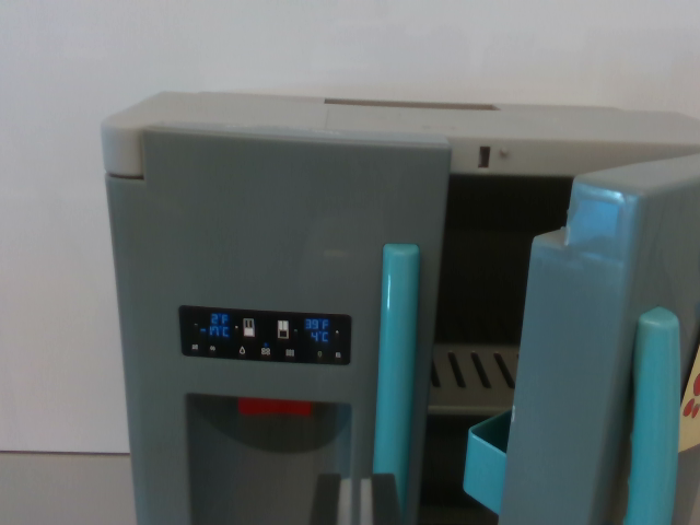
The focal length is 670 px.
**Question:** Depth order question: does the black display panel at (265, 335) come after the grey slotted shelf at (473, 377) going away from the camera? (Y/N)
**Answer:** N

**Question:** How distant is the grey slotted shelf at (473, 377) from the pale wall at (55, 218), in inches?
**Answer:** I'd say 14.1 inches.

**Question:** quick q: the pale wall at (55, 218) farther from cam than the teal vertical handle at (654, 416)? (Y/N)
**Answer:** Y

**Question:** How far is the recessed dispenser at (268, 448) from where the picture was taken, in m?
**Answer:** About 0.396 metres.

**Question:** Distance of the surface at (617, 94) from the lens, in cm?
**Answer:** Roughly 53.5 centimetres.

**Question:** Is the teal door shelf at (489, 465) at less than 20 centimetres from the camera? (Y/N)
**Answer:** N

